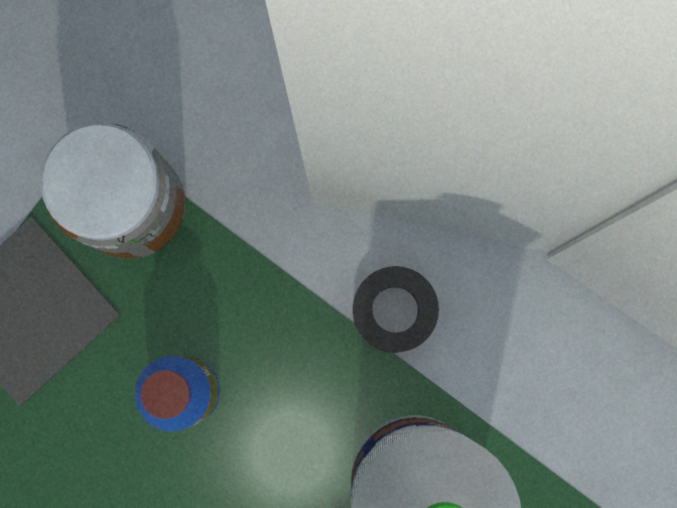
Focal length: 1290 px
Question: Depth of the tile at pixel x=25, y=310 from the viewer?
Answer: Approx. 90.7cm

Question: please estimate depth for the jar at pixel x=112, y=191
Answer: Approx. 79.4cm

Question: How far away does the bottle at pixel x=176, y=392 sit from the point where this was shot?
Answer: Approx. 80.6cm

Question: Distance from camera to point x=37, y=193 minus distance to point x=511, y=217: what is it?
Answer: Approx. 14.3cm

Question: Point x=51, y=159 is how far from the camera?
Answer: Approx. 79.6cm

